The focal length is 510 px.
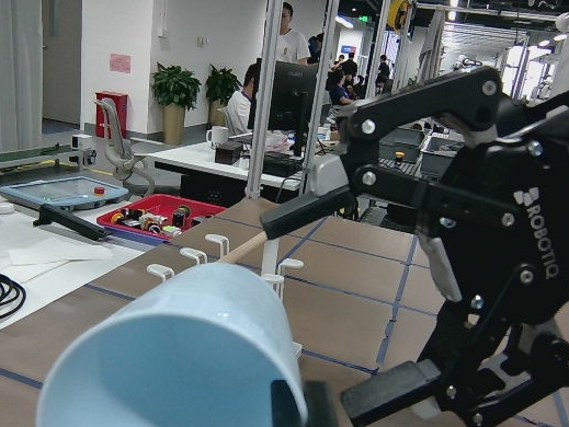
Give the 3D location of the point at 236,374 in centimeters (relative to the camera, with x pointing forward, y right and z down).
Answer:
(20.7, -2.0, 6.7)

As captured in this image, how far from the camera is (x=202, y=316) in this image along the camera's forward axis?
139mm

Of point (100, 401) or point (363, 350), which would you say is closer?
point (100, 401)

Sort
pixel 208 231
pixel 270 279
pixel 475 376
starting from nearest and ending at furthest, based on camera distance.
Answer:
pixel 475 376 < pixel 270 279 < pixel 208 231

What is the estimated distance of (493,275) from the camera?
20.8cm

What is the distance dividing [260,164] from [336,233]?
303 mm

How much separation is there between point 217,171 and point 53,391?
6.344 ft

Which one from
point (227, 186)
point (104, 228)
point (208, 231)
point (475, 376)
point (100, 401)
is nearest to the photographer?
point (100, 401)

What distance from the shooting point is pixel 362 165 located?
0.639 feet

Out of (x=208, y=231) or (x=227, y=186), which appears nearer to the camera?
(x=208, y=231)

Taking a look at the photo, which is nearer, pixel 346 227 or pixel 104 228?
pixel 104 228

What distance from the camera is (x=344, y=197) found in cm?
19.6

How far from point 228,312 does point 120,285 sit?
2.410ft

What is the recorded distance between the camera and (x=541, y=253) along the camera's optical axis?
206 mm

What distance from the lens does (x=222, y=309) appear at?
14.9 cm

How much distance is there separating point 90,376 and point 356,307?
0.747 m

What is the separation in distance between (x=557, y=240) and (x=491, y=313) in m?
0.039

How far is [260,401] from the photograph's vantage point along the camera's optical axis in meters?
0.197

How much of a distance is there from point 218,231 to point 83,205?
443 mm

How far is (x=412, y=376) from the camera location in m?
0.225

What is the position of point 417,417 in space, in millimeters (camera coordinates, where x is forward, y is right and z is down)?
(614, 161, 248)

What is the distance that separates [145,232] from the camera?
3.914 ft

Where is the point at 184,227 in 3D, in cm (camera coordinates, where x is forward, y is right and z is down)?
(131.8, -26.0, 3.6)
